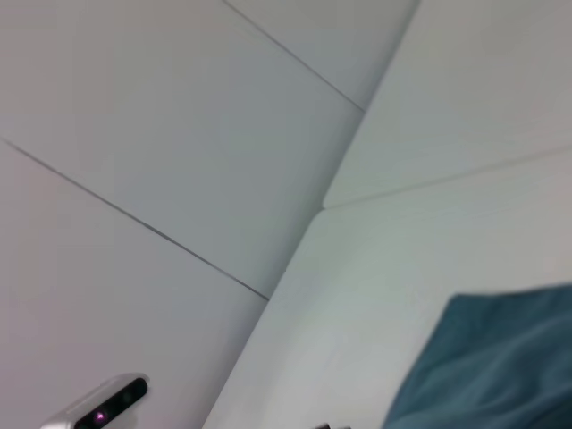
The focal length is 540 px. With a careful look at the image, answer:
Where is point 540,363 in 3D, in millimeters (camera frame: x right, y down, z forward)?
(171, 101, 375)

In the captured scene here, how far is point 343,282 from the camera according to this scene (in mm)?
694

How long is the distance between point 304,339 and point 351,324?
4.01 inches

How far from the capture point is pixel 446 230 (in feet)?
1.85

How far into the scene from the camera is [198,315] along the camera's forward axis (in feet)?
2.85

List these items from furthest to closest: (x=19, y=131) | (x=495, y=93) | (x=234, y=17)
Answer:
(x=234, y=17) > (x=19, y=131) > (x=495, y=93)

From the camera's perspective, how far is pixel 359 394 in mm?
537

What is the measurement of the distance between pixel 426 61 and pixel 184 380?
632 mm

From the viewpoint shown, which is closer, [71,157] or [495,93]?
[495,93]

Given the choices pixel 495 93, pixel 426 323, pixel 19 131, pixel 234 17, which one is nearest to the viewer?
pixel 426 323

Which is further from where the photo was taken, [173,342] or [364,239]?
[173,342]

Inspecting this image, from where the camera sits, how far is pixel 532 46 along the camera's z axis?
616 mm

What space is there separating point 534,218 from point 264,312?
49.5 centimetres

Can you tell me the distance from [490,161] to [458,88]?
0.19m

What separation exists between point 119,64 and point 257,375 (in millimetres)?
511

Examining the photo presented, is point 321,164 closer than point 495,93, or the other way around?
point 495,93

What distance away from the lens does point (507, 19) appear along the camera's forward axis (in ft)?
2.31

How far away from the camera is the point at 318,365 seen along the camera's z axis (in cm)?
63.6

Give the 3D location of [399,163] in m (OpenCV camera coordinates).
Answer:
(0.149, -0.074, 0.748)

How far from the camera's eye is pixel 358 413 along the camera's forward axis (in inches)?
20.54

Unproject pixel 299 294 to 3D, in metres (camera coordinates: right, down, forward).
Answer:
(0.013, 0.115, 0.792)

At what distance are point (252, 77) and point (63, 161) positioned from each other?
1.094 ft

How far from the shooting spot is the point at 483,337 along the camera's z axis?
1.426 ft
